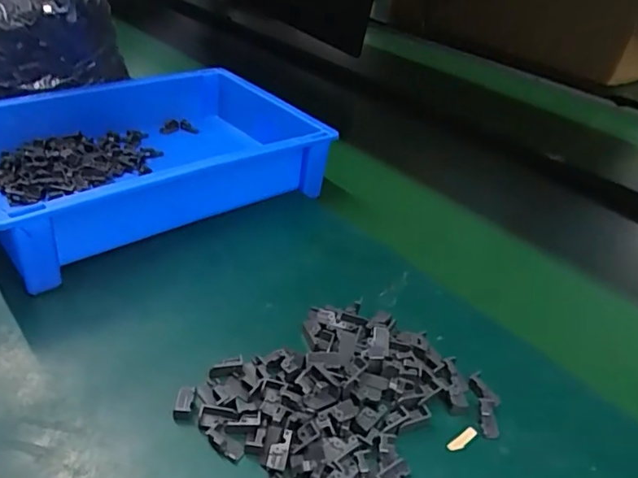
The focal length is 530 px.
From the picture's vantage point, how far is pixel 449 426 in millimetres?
329

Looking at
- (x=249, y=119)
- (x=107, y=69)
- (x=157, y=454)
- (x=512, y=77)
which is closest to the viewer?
(x=157, y=454)

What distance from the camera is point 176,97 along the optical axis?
1.836 feet

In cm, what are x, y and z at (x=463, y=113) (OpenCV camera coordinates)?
(20.0, -17.5, 75.3)

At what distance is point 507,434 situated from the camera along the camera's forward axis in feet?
1.077

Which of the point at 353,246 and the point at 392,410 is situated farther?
the point at 353,246

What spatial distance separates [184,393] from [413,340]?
0.157 m

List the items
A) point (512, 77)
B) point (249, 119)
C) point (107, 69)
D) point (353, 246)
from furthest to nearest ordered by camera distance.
point (512, 77), point (249, 119), point (107, 69), point (353, 246)

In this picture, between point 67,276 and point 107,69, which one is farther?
point 107,69

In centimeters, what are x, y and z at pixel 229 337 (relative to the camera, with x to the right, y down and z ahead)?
(-6.4, 7.1, 37.9)

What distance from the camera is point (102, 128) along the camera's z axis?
513 mm

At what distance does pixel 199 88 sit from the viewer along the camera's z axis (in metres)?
0.582

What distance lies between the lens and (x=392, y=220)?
55.7 cm

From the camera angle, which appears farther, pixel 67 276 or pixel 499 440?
pixel 67 276

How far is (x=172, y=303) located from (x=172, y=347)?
1.57 inches

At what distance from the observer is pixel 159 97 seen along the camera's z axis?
545 millimetres

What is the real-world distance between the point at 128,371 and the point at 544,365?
0.931ft

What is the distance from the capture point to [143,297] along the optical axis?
1.289ft

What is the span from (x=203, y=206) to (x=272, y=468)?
0.232 m

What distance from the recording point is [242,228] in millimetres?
461

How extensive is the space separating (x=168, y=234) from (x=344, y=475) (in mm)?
241

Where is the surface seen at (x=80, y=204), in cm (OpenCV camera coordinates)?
(-16.6, -2.4, 35.9)

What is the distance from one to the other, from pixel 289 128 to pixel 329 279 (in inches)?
7.96
